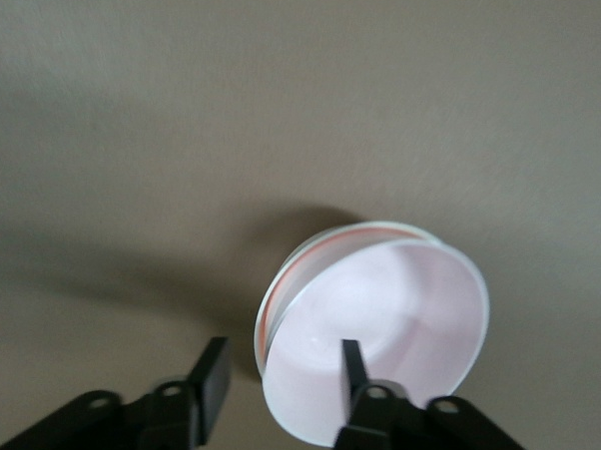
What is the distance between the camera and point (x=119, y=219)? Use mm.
209
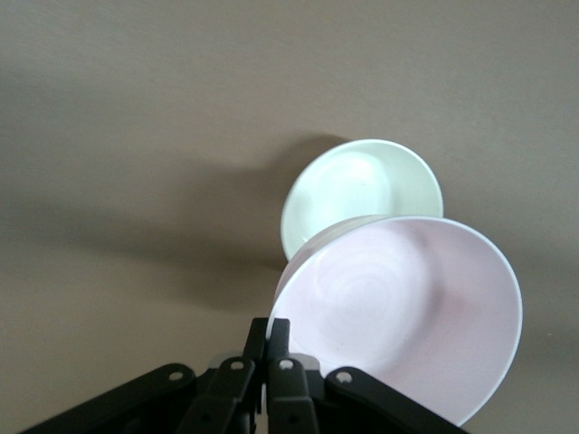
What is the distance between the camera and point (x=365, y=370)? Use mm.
196
